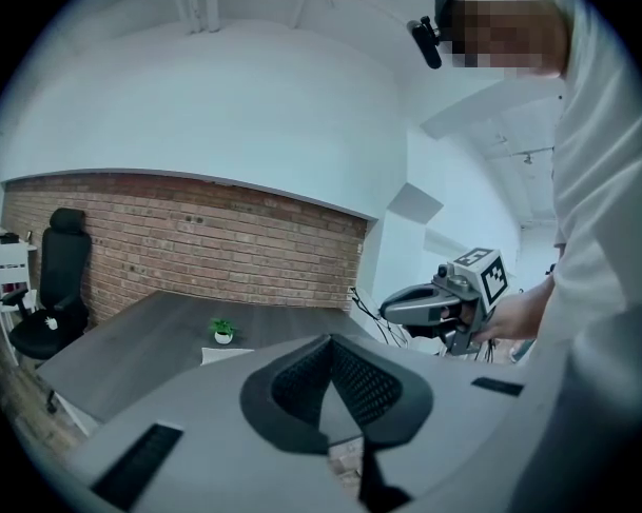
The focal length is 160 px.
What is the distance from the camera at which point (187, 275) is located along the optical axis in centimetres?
79.1

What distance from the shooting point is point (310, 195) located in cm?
84.6

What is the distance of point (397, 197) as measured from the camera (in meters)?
0.88

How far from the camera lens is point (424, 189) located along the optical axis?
2.740 ft

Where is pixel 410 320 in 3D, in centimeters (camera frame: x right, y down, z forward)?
(12.0, 8.7, 18.8)

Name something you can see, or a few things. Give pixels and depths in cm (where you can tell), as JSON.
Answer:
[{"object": "brick wall", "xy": [200, 249], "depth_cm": 80.9}, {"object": "black office chair", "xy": [62, 281]}, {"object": "pale slab", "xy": [224, 356]}]

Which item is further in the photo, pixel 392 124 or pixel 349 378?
pixel 392 124

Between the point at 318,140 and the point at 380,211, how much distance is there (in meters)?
0.59

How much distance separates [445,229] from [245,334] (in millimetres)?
1700

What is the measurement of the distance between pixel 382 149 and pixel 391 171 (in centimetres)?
22.9

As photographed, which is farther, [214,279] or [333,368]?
[214,279]

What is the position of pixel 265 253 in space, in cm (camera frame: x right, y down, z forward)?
(-33.6, -1.9, 93.1)

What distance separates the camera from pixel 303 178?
2.699ft

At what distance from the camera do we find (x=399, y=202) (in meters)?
0.91

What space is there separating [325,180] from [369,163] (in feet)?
1.18

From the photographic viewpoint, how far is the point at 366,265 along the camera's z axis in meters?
1.06

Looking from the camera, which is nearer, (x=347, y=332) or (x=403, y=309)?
(x=403, y=309)

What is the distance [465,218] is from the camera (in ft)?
4.46
